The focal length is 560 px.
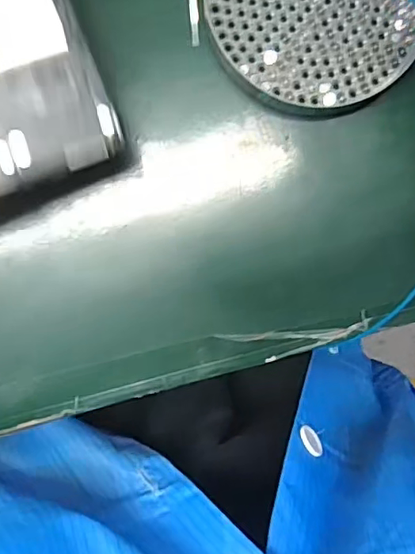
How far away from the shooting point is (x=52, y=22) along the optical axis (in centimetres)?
22.7

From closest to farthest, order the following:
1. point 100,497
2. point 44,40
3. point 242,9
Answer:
point 44,40
point 242,9
point 100,497

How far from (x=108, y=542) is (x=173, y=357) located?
3.68 inches

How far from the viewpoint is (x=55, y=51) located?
0.746ft

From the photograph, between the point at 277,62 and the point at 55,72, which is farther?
the point at 277,62

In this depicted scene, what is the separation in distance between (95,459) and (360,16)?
0.305 meters

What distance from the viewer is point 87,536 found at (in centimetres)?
28.0

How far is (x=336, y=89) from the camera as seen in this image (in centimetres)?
28.3

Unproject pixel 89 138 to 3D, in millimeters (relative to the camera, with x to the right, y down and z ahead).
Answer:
(-49, -58, 233)

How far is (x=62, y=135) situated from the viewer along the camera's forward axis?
23.0 cm

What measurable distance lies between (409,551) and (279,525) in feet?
0.210

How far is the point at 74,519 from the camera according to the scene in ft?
0.948

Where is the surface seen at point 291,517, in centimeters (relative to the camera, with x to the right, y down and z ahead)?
(4.3, 12.3, 28.8)

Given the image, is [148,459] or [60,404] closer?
[60,404]

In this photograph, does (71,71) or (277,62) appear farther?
(277,62)

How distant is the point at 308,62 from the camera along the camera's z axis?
28.2 centimetres

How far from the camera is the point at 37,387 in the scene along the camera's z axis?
0.300 meters

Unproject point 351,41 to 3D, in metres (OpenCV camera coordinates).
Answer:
(0.074, -0.121, 0.281)

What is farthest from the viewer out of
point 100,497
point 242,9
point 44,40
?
point 100,497

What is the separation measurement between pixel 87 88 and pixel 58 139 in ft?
0.080

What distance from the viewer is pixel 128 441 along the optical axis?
37.8cm

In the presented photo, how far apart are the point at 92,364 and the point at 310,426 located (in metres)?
0.151

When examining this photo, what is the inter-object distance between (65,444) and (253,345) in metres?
0.167
